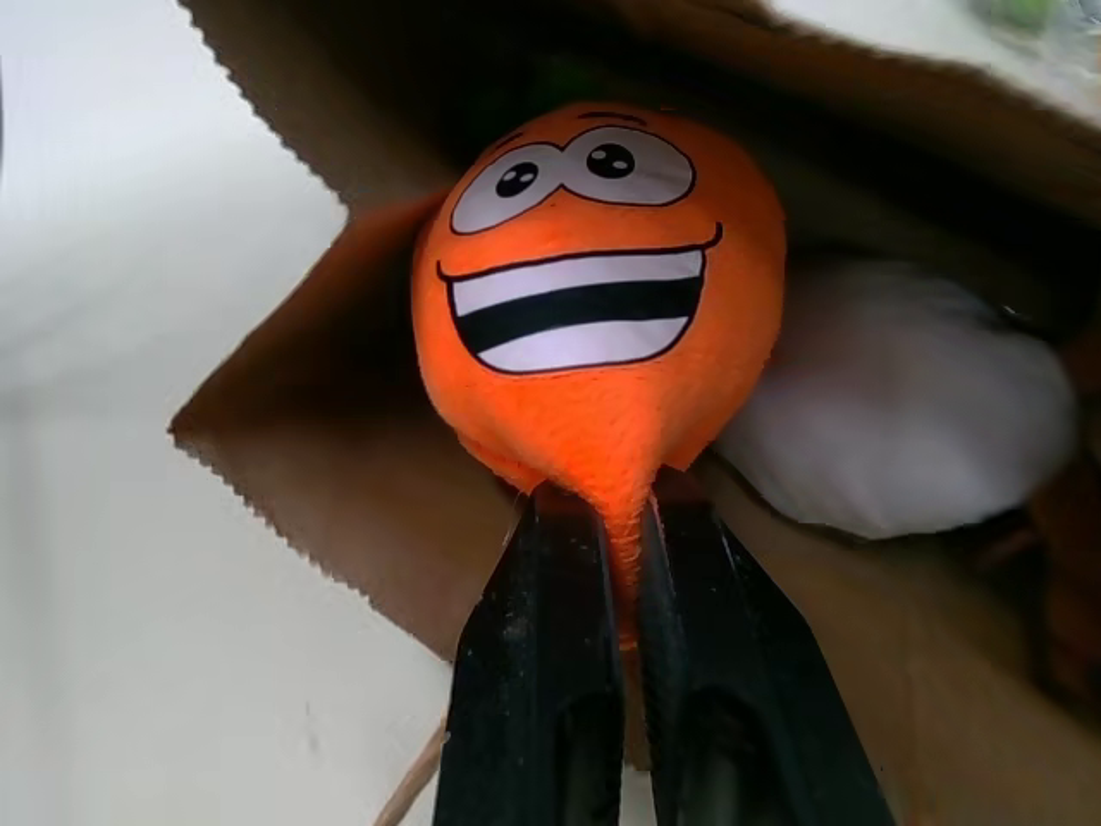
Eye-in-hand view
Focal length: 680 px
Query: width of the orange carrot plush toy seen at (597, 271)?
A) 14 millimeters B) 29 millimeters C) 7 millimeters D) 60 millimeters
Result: D) 60 millimeters
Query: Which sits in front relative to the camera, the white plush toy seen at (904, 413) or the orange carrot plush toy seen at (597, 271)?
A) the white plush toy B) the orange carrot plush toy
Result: B) the orange carrot plush toy
